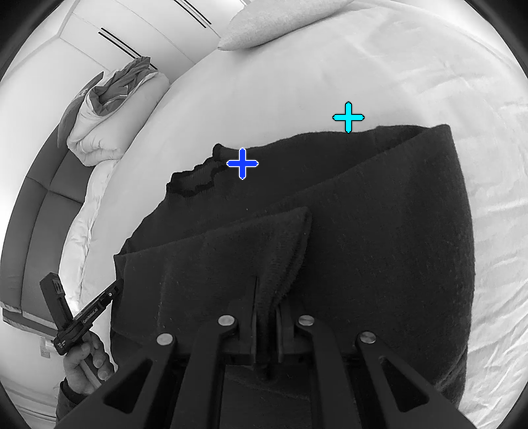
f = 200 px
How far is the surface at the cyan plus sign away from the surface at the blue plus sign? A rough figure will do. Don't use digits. eleven centimetres
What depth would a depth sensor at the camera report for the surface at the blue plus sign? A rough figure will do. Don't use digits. nineteen centimetres
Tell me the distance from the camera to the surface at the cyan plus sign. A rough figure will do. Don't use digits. sixteen centimetres
